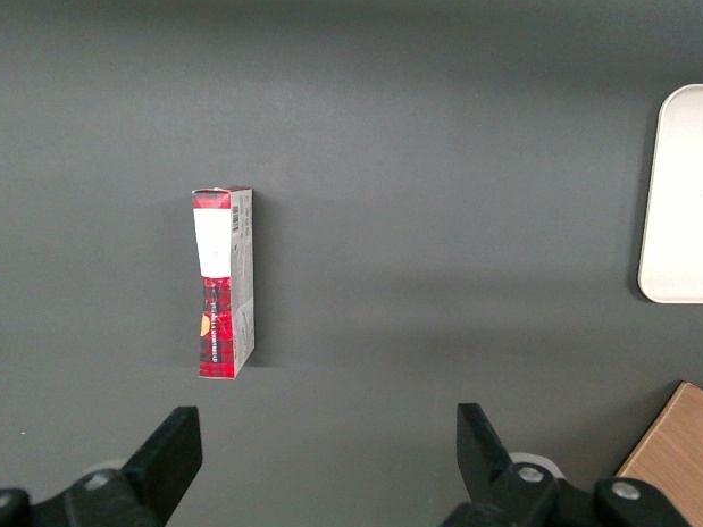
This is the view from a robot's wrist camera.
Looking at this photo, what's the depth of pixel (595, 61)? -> 50.8cm
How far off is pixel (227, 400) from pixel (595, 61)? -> 61.9cm
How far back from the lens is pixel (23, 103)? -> 52.2cm
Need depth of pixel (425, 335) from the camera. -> 57.1cm
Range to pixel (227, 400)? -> 58.9cm
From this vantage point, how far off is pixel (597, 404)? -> 58.6cm
